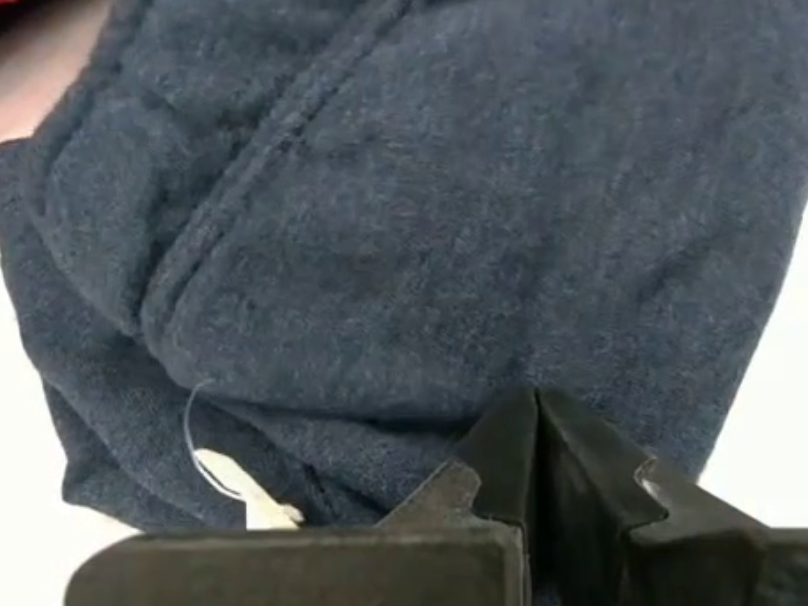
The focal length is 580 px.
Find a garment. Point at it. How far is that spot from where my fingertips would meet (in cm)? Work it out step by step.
Where the fingertips would meet: at (531, 414), depth ≈ 11.0 cm
Garment: at (372, 204), depth ≈ 11.8 cm
Forward = object depth - fingertip depth = 11.8 - 11.0 = 0.8 cm
Right of the fingertips ≈ -3.2 cm
Down from the fingertips ≈ -4.2 cm
Total distance = sqrt(forward^2 + right^2 + down^2) = sqrt(0.8^2 + (-3.2)^2 + (-4.2)^2) = 5.3 cm
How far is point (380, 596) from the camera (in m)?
0.04
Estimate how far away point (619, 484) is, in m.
0.07
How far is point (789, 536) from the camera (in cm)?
3.6
